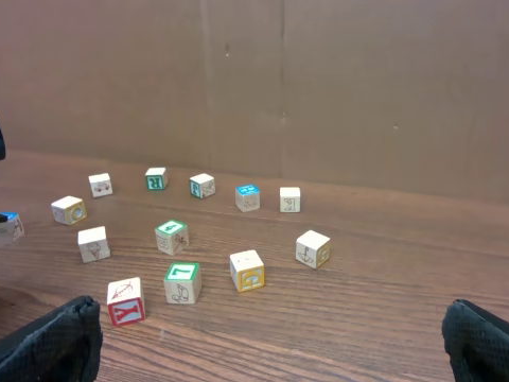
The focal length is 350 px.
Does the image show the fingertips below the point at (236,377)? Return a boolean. False.
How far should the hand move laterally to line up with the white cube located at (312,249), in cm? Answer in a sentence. The lateral move that lines the hand up with the white cube located at (312,249) is 3.5 cm right.
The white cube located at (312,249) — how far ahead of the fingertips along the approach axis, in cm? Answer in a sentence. The approach depth from the fingertips to the white cube located at (312,249) is about 26.3 cm.
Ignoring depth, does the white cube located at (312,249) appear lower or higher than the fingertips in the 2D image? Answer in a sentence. In the 2D image, the white cube located at (312,249) appears higher than the fingertips.
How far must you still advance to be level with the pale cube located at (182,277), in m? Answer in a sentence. In the pointing direction, the distance still to close between the jaws and the pale cube located at (182,277) is 0.204 m.
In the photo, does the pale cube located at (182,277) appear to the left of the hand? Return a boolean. true
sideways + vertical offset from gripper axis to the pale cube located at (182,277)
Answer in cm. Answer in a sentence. Aligning the claw with the pale cube located at (182,277) in the tool frame takes 9.9 cm left and 15.2 cm down.
